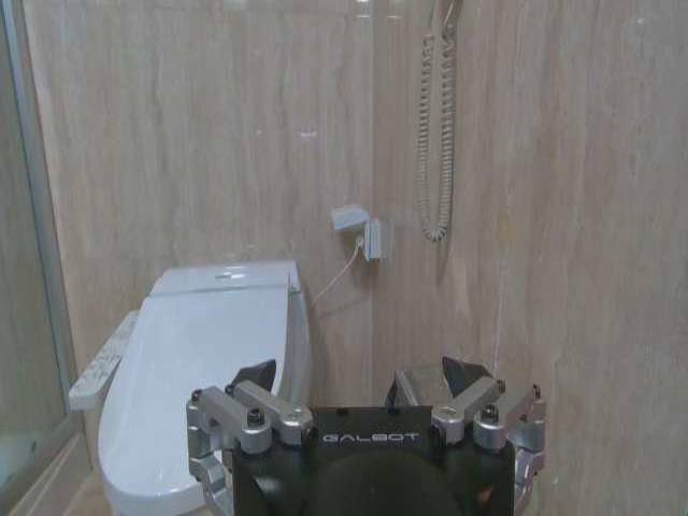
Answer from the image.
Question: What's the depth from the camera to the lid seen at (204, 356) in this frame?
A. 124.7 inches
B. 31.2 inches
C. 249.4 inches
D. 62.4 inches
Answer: B

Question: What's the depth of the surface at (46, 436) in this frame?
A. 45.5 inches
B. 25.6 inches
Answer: A

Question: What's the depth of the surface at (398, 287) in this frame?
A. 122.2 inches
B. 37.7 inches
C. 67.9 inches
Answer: B

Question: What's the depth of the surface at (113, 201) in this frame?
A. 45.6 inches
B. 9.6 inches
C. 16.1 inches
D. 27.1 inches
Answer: A

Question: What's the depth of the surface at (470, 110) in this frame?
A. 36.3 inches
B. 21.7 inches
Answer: B

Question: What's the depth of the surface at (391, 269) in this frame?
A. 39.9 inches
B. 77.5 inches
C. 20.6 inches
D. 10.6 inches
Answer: A

